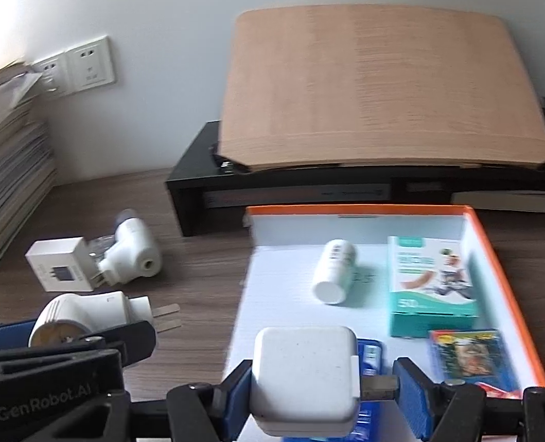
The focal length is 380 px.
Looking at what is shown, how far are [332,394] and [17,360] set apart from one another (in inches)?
4.25

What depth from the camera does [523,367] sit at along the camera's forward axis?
0.679 feet

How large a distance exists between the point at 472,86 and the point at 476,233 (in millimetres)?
199

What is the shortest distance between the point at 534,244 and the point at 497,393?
0.232 meters

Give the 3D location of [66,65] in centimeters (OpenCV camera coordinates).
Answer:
(-35.4, -27.3, 54.6)

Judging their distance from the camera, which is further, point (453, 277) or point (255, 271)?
point (255, 271)

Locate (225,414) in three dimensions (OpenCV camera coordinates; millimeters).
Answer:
(-13, 49, 90)

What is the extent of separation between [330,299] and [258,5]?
42.2cm

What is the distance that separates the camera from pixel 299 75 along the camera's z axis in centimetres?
43.3

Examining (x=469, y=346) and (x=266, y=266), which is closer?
(x=469, y=346)

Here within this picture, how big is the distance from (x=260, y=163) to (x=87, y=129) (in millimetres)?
414

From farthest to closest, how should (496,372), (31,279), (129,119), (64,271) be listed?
(129,119) > (31,279) > (64,271) > (496,372)

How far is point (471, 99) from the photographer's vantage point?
15.41 inches

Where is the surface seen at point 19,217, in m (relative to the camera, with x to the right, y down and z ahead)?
(-0.424, -0.022, 0.540)

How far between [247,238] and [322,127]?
14.7 centimetres

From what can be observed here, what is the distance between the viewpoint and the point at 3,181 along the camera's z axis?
1.625 feet

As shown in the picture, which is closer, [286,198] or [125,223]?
[125,223]

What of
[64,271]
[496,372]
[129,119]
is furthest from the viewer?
[129,119]

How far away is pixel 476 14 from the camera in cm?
44.5

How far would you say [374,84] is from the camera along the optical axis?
41.4cm

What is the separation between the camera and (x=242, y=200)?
1.585 ft

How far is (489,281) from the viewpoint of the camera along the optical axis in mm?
284

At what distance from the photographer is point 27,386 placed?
0.269 feet
